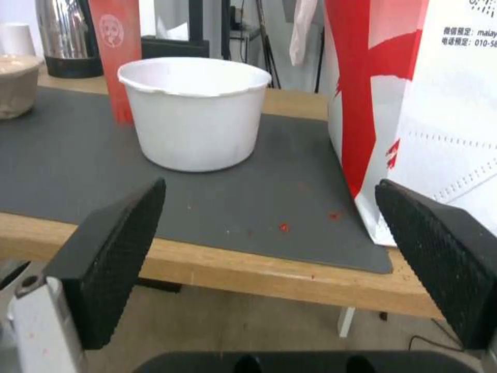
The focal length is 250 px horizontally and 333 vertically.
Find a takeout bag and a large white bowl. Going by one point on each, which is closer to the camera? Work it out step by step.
Takeout bag: at (414, 103), depth ≈ 22.9 cm
Large white bowl: at (194, 111), depth ≈ 31.5 cm
Depths: 22.9 < 31.5
Closer to the camera: takeout bag
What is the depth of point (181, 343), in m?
0.975
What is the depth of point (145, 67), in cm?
43.8
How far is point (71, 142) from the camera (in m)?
0.405
